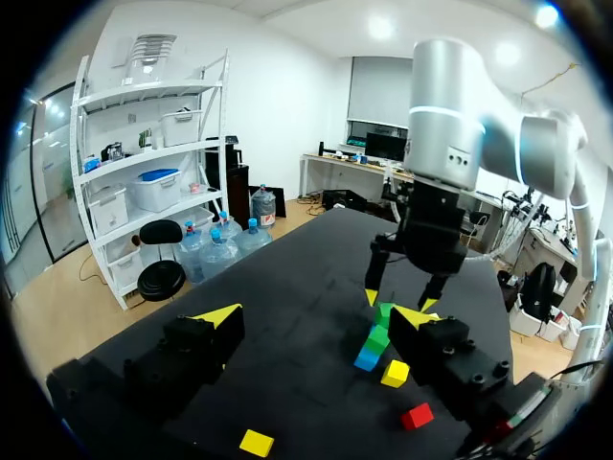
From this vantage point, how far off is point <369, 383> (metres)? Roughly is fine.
0.2 metres.
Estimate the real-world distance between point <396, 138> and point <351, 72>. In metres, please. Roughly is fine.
1.5 metres.
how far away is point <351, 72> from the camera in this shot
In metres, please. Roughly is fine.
2.5 metres.
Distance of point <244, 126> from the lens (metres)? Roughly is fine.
1.8 metres.
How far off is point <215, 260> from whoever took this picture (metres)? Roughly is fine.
1.1 metres.
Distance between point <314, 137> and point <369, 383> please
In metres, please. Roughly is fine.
2.9 metres.
